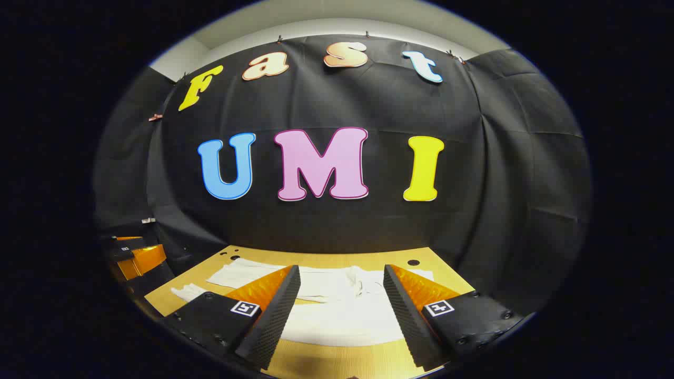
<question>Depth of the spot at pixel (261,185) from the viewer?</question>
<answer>62.0 cm.</answer>
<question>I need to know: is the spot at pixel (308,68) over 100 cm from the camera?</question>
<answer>Nope.</answer>
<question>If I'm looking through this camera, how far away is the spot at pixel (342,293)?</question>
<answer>43.9 cm.</answer>
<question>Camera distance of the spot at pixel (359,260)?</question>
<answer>67.1 cm.</answer>
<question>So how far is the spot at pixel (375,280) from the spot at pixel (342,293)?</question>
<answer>13.6 cm.</answer>
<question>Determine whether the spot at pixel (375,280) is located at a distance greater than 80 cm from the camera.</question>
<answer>Nope.</answer>
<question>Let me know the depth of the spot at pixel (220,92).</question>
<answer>50.6 cm.</answer>
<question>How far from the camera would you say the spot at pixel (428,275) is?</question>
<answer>49.1 cm.</answer>
